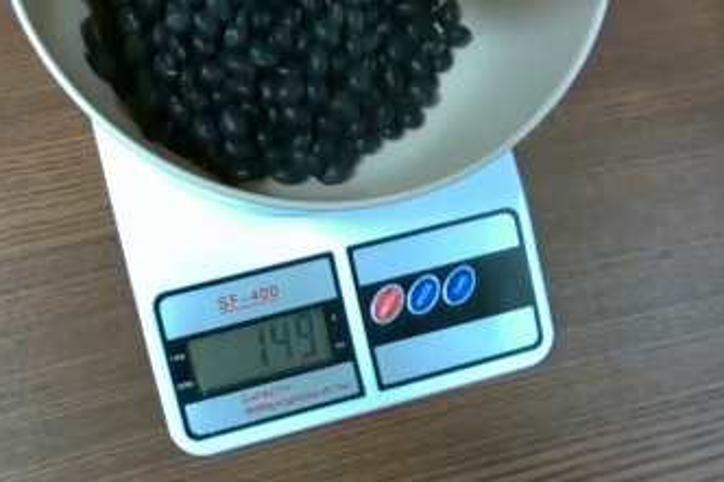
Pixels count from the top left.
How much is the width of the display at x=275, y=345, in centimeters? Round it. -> 2 centimeters
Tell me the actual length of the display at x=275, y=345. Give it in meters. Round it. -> 0.05 meters
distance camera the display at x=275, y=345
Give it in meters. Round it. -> 0.26 meters
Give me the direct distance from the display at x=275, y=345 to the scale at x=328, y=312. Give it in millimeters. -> 23 millimeters
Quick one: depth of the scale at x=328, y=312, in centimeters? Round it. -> 26 centimeters
